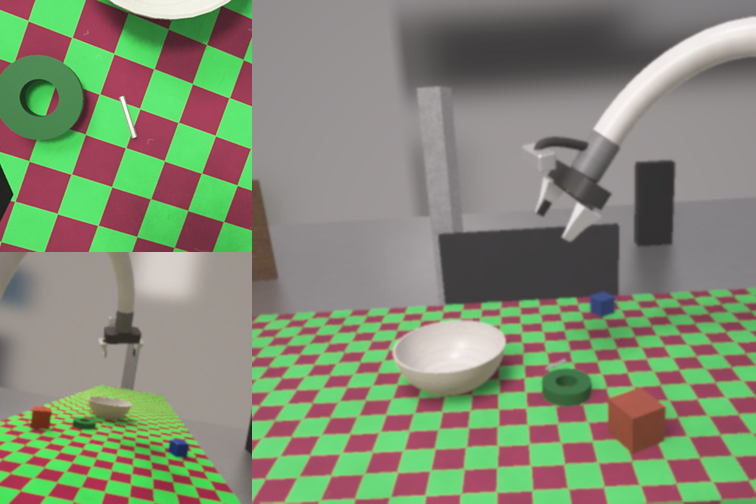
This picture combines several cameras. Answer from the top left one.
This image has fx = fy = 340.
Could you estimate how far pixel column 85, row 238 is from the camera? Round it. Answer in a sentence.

I'd say 33 centimeters.

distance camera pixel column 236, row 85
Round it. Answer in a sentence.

Pixel column 236, row 85 sits about 32 centimeters away.

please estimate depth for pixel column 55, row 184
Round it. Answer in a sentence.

Pixel column 55, row 184 sits about 32 centimeters away.

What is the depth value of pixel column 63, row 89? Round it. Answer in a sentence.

Pixel column 63, row 89 sits about 30 centimeters away.

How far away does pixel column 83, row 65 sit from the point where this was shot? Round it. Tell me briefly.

31 centimeters or so.

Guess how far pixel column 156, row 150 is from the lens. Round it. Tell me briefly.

Estimated at 33 centimeters.

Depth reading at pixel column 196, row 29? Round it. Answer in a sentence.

That's 32 centimeters.

